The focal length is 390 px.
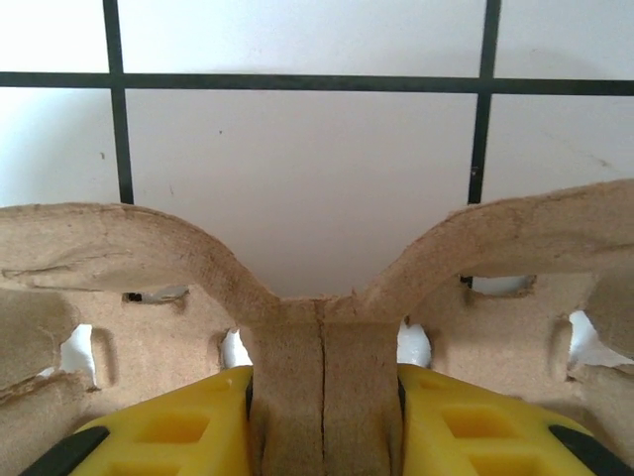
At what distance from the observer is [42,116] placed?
108 millimetres

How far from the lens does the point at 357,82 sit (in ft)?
0.342

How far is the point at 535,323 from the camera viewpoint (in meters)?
0.101

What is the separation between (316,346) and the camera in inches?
2.79

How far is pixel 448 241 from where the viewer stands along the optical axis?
0.224ft

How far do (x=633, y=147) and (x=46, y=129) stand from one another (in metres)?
0.163

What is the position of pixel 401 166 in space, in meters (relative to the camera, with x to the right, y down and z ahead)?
(0.024, -0.021, 0.109)

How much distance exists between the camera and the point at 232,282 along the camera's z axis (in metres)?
0.071

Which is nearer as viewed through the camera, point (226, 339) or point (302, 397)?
point (302, 397)

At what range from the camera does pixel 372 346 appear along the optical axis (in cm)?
7.1

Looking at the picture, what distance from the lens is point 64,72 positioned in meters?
0.105

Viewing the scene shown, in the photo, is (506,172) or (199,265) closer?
(199,265)

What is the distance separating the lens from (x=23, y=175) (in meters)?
0.112

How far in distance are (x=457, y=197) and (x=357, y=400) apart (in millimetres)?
66

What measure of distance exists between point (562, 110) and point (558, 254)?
0.045m

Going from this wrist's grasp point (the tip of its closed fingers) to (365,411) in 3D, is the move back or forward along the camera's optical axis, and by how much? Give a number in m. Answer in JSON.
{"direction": "back", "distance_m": 0.022}

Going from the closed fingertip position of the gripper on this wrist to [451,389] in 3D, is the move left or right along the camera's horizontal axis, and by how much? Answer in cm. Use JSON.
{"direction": "right", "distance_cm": 2.4}

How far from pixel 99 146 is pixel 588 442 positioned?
127mm

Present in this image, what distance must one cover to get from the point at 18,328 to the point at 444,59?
12.7 centimetres

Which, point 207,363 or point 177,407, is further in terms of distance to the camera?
point 207,363

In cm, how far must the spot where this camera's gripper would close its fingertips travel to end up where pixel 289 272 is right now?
3.6

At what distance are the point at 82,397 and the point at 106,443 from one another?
6.1 cm

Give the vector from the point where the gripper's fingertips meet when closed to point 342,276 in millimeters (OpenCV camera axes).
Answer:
(5, -24, 23)

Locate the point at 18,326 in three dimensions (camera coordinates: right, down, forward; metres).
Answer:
(-0.072, 0.020, 0.094)

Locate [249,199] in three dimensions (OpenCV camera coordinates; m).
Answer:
(-0.019, -0.012, 0.112)
